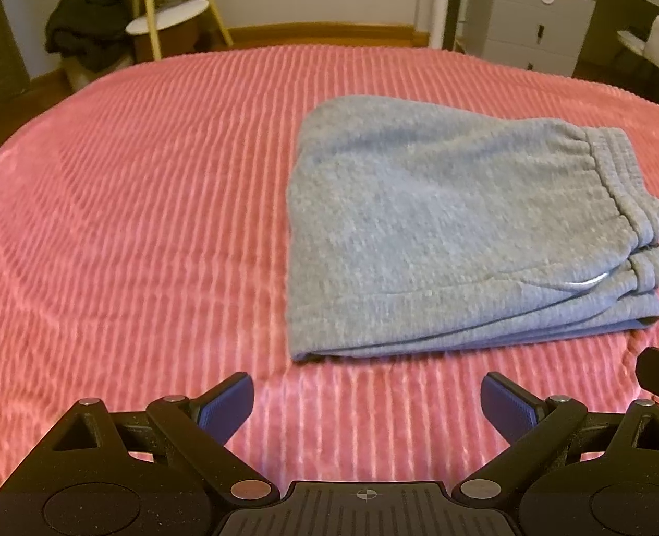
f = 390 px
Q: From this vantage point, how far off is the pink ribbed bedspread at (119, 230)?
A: ~348 mm.
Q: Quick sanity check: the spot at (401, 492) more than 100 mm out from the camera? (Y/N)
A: N.
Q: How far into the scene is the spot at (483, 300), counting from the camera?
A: ~228 mm.
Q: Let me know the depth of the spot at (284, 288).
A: ~296 mm.
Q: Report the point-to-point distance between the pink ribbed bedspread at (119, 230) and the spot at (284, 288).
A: ~191 mm.
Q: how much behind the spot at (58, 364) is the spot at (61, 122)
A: ~229 mm.
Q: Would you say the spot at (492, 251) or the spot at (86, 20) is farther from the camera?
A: The spot at (86, 20).
